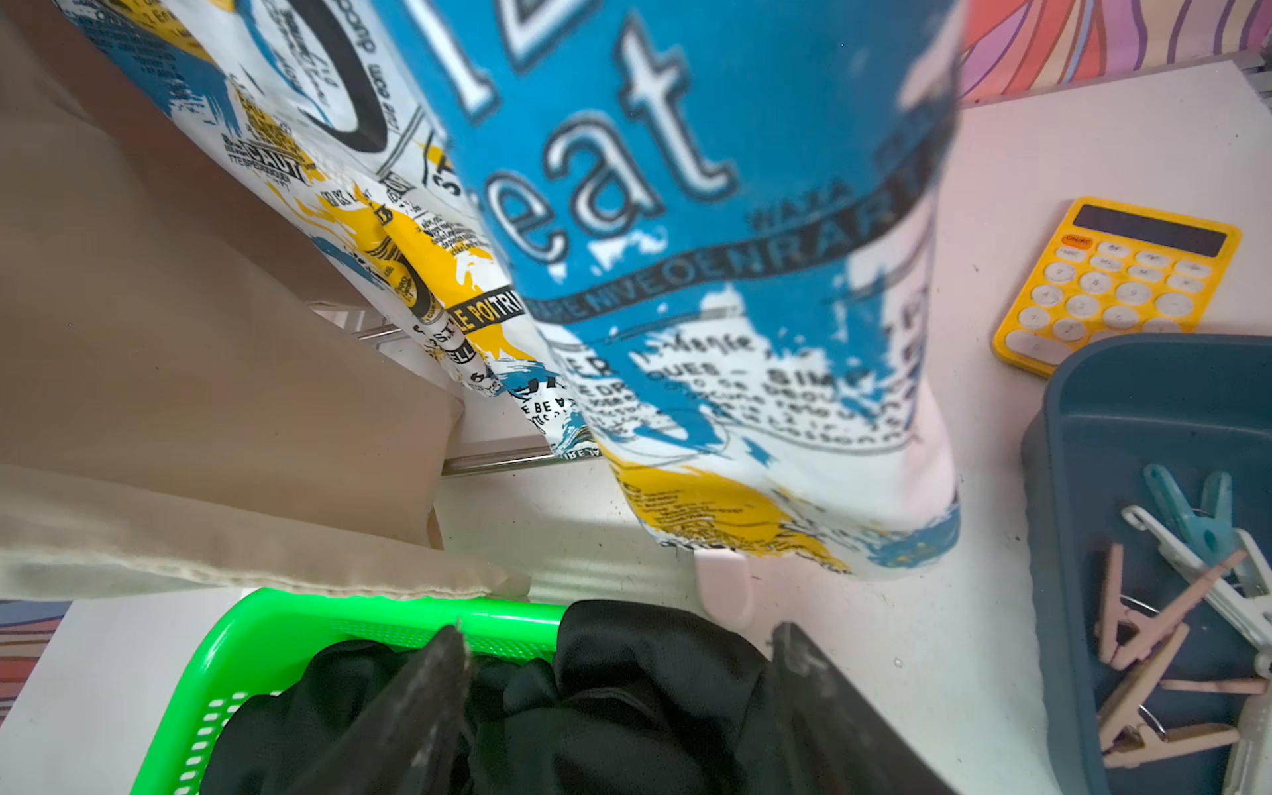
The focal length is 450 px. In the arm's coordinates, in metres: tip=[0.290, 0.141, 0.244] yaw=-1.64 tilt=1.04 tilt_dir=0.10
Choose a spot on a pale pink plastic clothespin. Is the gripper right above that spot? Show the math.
Pale pink plastic clothespin: pixel (1110, 611)
Where the gripper would land: (695, 671)
Offset right in the picture ≈ 0.207 m
Offset up in the picture ≈ 0.028 m
Picture right, in the arm's axes = (cos(yaw), sin(yaw)) = (cos(-1.64), sin(-1.64)) = (-0.069, -0.998)
Picture up, in the arm's axes = (-sin(yaw), cos(yaw)) = (0.998, -0.069)
Move = offset right × picture right + offset up × picture up = 0.207 × (-0.069, -0.998) + 0.028 × (0.998, -0.069) = (0.014, -0.209) m
Target = tip + move = (0.290, 0.141) + (0.014, -0.209) = (0.304, -0.068) m
Length of the move = √(0.014² + (-0.209)²) = 0.209 m
Lined up (within 0.02 m)? 0.209 ≥ 0.02, so no
